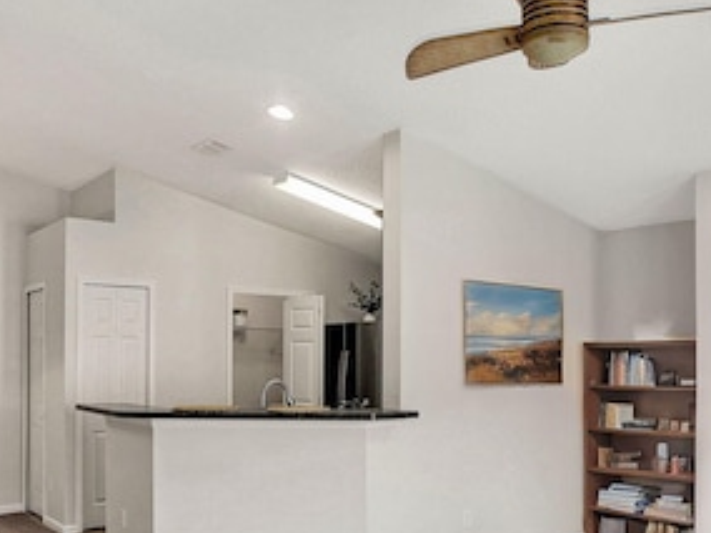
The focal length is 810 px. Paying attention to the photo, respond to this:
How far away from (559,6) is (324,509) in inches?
122

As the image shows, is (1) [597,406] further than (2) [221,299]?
No

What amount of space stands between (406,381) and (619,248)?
7.04 feet

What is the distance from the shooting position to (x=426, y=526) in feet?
15.4

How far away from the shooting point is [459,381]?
4903 millimetres

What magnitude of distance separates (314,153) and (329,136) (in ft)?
1.26

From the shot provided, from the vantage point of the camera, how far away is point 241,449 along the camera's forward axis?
456cm

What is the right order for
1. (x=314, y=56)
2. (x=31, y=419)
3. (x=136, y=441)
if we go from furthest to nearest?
(x=31, y=419) > (x=136, y=441) > (x=314, y=56)

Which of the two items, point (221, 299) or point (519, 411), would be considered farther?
point (221, 299)

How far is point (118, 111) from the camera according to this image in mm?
5381

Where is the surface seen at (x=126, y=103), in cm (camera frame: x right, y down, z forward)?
(-141, -98, 522)

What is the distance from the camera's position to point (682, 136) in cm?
429

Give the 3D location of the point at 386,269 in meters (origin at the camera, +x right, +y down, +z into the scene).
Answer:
(0.19, 0.03, 4.79)

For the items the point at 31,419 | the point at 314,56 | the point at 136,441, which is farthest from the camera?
the point at 31,419

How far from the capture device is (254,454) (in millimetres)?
4554

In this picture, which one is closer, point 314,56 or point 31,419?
point 314,56

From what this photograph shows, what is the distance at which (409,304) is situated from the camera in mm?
4710

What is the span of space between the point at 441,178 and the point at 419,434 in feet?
5.02

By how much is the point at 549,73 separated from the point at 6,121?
385 centimetres

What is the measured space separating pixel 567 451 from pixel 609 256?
4.77 feet

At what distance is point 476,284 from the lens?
16.5 ft

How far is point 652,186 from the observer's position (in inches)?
197

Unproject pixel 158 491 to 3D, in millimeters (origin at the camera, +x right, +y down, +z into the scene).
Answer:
(-1135, 1310, 4616)
